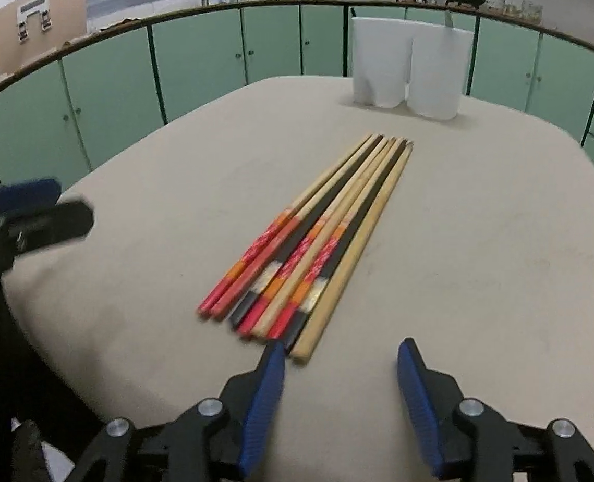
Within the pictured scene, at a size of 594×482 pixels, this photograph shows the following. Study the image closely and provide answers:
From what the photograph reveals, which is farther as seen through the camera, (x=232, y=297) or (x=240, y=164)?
(x=240, y=164)

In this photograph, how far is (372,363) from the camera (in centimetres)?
12.3

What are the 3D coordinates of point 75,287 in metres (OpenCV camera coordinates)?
(-0.149, 0.026, 0.175)

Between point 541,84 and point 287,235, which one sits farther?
point 541,84

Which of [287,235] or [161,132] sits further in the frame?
[161,132]

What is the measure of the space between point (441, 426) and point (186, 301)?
0.437 ft

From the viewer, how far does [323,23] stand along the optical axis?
181.5 centimetres

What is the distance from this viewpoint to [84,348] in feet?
0.455

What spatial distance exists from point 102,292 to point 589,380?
0.272 metres

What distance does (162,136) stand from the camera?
1.224ft

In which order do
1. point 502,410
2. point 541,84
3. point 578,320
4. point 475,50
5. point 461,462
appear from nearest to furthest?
point 461,462, point 502,410, point 578,320, point 541,84, point 475,50

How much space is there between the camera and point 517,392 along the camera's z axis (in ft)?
0.329

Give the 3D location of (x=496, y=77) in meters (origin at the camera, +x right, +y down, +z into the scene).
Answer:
(1.083, -0.976, 1.398)

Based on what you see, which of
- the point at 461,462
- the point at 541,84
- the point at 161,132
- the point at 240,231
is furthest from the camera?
the point at 541,84

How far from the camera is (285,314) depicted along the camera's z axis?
0.142 meters

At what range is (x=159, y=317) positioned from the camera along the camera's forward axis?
0.152 metres

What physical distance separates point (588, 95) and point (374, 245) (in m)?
1.837

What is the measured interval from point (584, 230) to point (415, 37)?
0.945ft

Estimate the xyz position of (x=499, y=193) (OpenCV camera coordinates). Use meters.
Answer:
(0.159, -0.042, 0.218)

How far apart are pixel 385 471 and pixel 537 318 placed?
0.111m

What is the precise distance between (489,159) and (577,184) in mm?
107

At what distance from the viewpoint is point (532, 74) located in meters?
1.216

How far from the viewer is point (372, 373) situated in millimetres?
120
